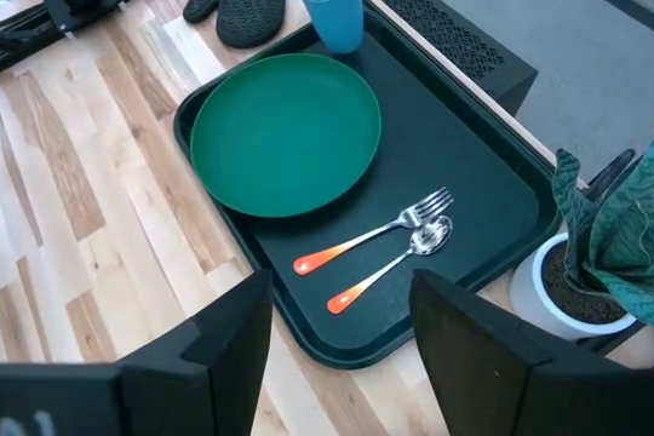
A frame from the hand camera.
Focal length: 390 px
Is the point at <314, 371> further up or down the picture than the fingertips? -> down
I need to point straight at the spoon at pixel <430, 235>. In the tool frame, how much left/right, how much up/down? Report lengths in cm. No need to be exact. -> 14 cm to the right, 13 cm down
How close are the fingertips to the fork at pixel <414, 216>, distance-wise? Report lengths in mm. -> 392 mm
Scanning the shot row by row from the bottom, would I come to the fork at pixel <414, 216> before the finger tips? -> no
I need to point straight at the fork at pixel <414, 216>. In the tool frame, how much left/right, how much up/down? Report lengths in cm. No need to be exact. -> 13 cm to the right, 11 cm down
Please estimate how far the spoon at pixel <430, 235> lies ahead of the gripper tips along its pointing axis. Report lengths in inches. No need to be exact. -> 13 in
